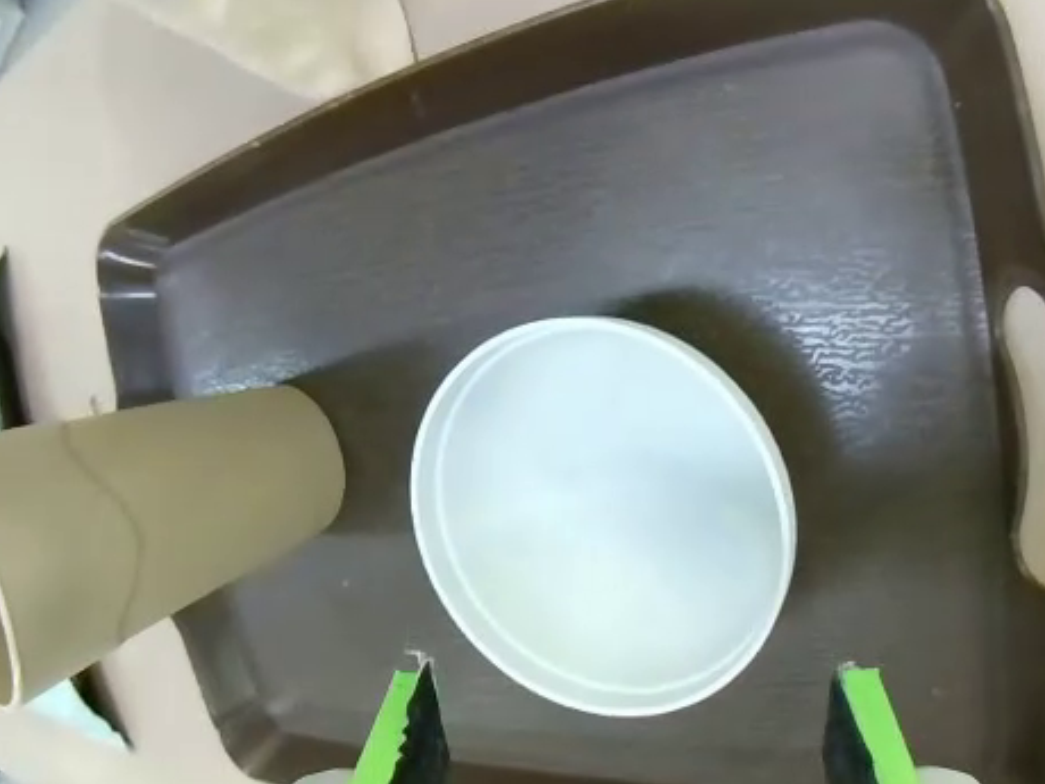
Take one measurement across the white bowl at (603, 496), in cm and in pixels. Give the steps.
True size ≈ 12.2 cm
Edge pixels: (603, 319), (603, 712)
Apparent size = 712 - 319 = 393 px
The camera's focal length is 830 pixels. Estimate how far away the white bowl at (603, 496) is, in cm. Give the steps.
Distance = focal length * true size / apparent size = 830 * 12.2 / 393 = 25.8 cm
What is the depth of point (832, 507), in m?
0.256
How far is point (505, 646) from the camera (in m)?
0.275
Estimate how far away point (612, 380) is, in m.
0.254
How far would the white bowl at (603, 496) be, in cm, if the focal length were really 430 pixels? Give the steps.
Distance = focal length * true size / apparent size = 430 * 12.2 / 393 = 13.3 cm
